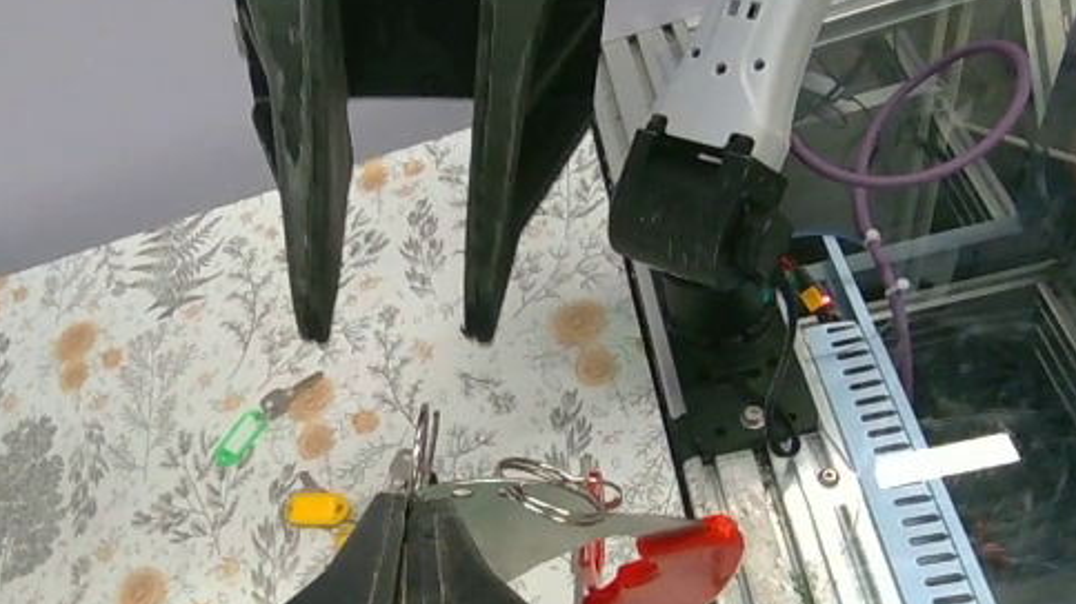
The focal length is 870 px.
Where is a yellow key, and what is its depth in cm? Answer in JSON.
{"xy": [312, 507], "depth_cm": 58.0}
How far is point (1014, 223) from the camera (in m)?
0.526
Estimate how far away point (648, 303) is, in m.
0.579
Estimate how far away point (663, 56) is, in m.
0.716
